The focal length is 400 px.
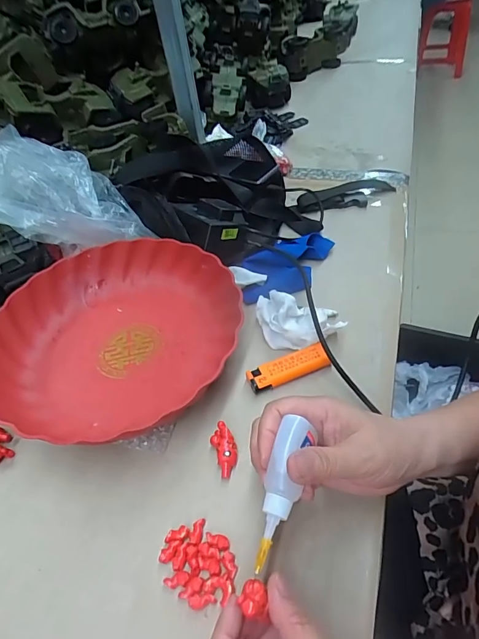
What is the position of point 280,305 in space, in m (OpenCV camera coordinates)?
(0.041, -0.014, 0.394)

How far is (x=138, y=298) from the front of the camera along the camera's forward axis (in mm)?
458

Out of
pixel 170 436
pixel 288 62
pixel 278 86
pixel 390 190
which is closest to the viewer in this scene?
pixel 170 436

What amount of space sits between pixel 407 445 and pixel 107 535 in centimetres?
23.0

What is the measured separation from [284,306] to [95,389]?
0.20 metres

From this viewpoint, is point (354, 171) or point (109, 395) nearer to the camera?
point (109, 395)

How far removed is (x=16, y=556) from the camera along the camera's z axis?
0.30 metres

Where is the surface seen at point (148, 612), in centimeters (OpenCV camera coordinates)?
(-6.1, 19.7, 26.6)

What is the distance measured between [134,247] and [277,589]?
1.228ft

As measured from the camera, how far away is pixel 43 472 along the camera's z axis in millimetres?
339

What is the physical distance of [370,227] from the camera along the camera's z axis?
517 millimetres

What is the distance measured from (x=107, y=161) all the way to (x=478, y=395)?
0.56 m

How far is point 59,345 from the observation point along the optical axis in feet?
1.41

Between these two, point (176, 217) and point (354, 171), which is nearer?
point (176, 217)

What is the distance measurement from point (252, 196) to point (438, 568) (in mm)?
451

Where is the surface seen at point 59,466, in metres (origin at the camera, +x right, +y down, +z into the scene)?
(-0.155, 0.126, 0.341)

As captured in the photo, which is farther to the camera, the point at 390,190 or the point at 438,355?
the point at 438,355

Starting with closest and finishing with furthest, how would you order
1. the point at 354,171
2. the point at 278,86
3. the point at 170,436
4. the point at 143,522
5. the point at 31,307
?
1. the point at 143,522
2. the point at 170,436
3. the point at 31,307
4. the point at 354,171
5. the point at 278,86

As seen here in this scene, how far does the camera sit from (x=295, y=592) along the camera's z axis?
0.851 feet

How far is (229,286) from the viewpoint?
0.41 metres

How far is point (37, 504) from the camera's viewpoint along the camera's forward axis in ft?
1.05

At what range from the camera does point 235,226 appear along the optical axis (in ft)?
1.55

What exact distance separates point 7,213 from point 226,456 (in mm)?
352
